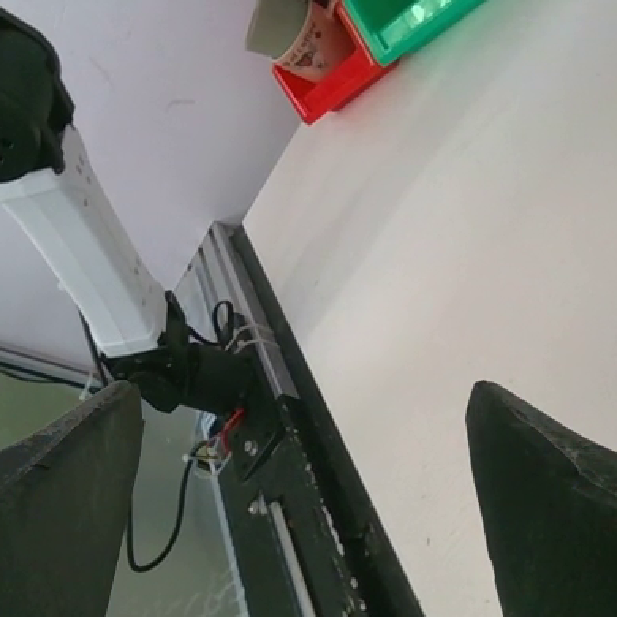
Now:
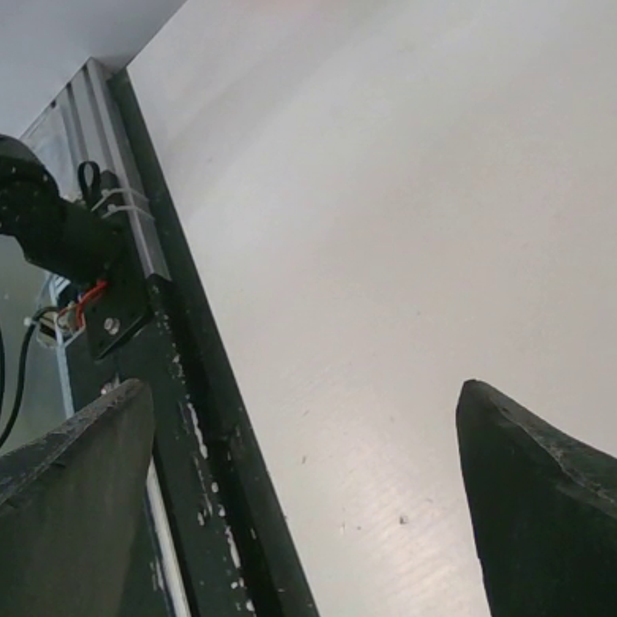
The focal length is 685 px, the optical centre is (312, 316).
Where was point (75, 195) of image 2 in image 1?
[212, 339]
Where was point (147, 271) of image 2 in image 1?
[276, 392]
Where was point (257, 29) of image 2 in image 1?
[339, 163]
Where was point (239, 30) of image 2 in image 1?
[325, 168]
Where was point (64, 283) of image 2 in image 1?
[212, 419]
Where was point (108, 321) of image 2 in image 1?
[247, 444]
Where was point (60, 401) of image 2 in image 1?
[219, 529]
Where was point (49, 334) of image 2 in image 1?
[205, 467]
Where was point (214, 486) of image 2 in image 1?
[353, 582]
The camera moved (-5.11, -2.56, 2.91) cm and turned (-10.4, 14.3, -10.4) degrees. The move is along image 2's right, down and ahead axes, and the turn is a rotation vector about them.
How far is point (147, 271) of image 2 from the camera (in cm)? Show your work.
In image 1: (276, 392)
Lens distortion: small
With the camera's turn undone = (276, 392) rotated by (10.4, -14.3, 10.4) degrees = (97, 244)
Parallax in x = 97 − 147 = -50 px
Pixels from centre = 97 − 312 = -215 px
Depth = (focal length × move right − pixels from centre × move ahead) ÷ parallax = (685 × (-5.11) − (-215) × 2.91) ÷ (-50) = (-3500.35 − (-625.65)) ÷ (-50) = -2874.7 ÷ (-50) = 57.5 cm
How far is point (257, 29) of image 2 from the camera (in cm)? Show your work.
In image 1: (339, 163)
Lens distortion: small
With the camera's turn undone = (339, 163) rotated by (10.4, -14.3, 10.4) degrees = (204, 13)
Parallax in x = 204 − 257 = -53 px
Pixels from centre = 204 − 312 = -108 px
Depth = (focal length × move right − pixels from centre × move ahead) ÷ parallax = (685 × (-5.11) − (-108) × 2.91) ÷ (-53) = (-3500.35 − (-314.28)) ÷ (-53) = -3186.07 ÷ (-53) = 60.1 cm
